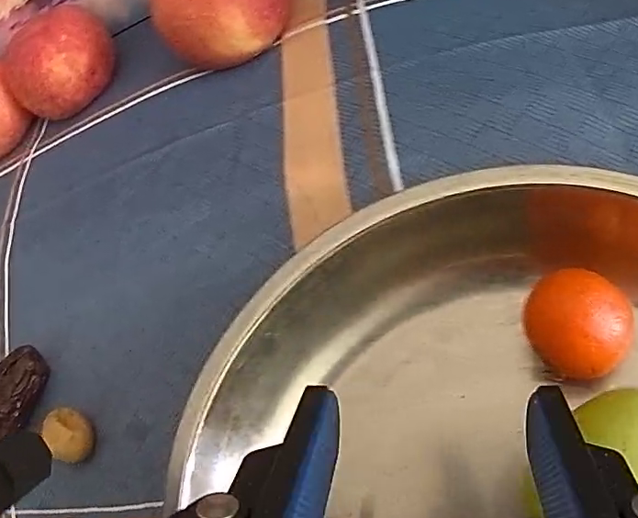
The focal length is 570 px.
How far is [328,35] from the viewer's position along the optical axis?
276mm

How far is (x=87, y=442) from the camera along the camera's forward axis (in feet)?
0.761

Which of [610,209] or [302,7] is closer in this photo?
[610,209]

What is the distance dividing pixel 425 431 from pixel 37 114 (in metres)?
0.313

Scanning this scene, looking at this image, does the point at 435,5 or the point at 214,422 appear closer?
the point at 214,422

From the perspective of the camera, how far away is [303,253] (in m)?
0.194

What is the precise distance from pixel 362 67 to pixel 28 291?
0.218 metres

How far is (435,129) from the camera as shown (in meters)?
0.221

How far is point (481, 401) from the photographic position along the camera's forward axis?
0.182 meters

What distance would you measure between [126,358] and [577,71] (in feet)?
0.769

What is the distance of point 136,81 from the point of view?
33.1 centimetres

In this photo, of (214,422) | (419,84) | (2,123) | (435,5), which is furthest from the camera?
(2,123)

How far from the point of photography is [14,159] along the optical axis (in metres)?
0.357

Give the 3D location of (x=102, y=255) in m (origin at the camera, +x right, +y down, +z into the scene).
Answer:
(-0.112, -0.002, 0.274)

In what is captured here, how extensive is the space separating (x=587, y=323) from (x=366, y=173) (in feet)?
0.359

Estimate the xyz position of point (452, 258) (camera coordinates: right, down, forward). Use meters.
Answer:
(0.046, 0.000, 0.192)

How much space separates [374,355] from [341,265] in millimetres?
36

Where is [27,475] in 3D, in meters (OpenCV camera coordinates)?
(-0.101, 0.070, 0.162)

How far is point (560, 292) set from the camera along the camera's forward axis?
155 mm

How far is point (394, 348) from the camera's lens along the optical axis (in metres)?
0.200

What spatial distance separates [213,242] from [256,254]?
2.5 centimetres

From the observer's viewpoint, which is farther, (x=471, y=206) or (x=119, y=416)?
(x=119, y=416)

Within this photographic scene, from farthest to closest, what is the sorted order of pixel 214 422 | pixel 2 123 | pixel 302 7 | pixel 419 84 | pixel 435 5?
pixel 2 123 → pixel 302 7 → pixel 435 5 → pixel 419 84 → pixel 214 422
